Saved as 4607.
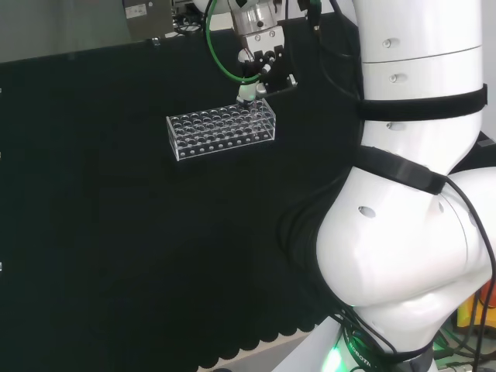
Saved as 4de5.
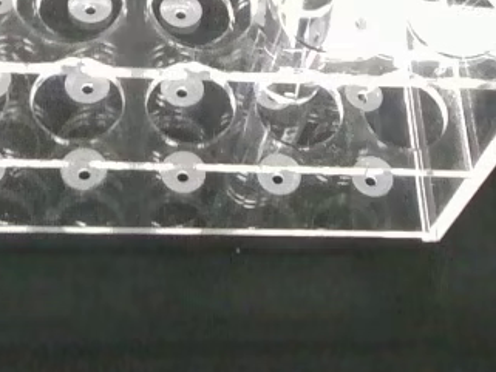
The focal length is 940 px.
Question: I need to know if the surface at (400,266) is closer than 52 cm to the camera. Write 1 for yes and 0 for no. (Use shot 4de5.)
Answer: 1

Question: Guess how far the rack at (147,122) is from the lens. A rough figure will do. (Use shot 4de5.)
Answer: around 21 cm

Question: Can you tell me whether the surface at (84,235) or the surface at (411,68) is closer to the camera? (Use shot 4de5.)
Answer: the surface at (411,68)

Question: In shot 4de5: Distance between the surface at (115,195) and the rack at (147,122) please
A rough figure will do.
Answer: around 3 cm

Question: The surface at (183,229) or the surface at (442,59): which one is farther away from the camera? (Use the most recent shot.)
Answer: the surface at (183,229)

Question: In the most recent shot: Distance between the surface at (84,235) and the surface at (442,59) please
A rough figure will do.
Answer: around 10 cm

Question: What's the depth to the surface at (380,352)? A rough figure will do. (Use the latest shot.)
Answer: around 22 cm

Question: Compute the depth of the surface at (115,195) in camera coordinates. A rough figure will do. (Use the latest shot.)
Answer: around 23 cm

